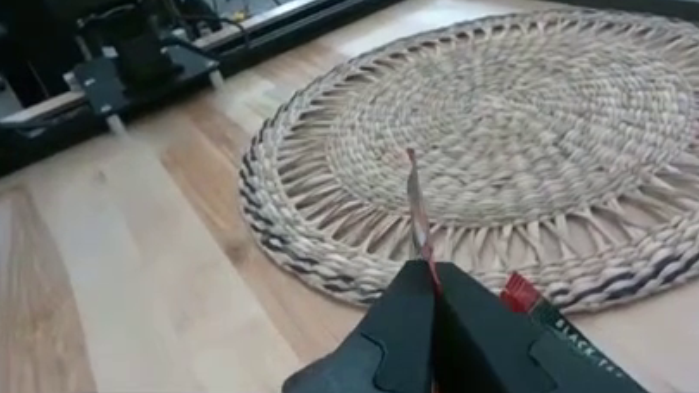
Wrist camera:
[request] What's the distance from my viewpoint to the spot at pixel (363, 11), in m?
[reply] 0.632 m
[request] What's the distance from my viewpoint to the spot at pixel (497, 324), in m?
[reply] 0.077 m
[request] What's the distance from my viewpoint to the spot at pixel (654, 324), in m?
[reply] 0.223 m
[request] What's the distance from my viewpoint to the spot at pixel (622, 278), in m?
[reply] 0.240 m
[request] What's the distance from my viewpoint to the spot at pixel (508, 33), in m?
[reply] 0.488 m
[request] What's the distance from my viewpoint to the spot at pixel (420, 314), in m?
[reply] 0.081 m
